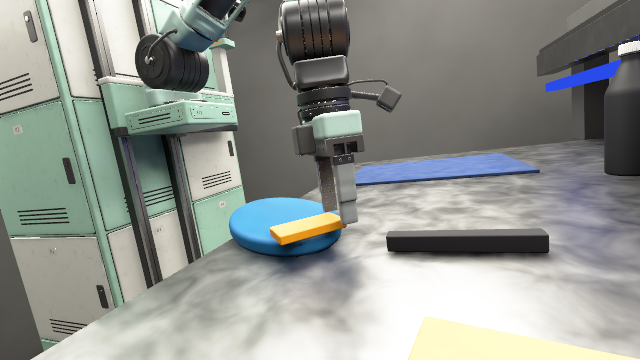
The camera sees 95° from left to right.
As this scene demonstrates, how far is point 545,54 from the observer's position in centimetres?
107.0

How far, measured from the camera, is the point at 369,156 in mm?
2026

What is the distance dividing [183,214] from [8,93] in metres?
0.468

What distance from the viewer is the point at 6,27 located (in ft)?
2.063

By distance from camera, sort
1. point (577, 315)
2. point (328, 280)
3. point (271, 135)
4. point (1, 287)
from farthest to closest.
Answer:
1. point (271, 135)
2. point (1, 287)
3. point (328, 280)
4. point (577, 315)

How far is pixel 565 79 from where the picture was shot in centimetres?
89.0

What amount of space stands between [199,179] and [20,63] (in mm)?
476

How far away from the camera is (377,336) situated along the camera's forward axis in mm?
210

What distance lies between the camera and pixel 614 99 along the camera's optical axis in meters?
0.518

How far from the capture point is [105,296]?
2.246 ft

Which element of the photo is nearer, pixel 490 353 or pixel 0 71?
pixel 490 353

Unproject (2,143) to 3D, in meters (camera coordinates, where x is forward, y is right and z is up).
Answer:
(0.713, -0.770, 0.089)

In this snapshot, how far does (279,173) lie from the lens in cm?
228.8

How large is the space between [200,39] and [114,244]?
0.508 m

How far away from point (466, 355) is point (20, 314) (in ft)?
7.327

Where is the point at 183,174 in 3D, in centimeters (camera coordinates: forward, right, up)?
(84.8, -39.4, 1.6)

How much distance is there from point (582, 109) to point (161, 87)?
4.510 ft

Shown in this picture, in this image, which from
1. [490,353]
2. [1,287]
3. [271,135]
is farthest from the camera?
[271,135]

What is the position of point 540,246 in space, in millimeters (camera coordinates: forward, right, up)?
(294, 221, -67)

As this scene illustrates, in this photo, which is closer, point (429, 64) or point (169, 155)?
point (169, 155)

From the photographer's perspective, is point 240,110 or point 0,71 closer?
point 0,71

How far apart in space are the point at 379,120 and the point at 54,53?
65.22 inches

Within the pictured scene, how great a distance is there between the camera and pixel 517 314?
0.697 ft
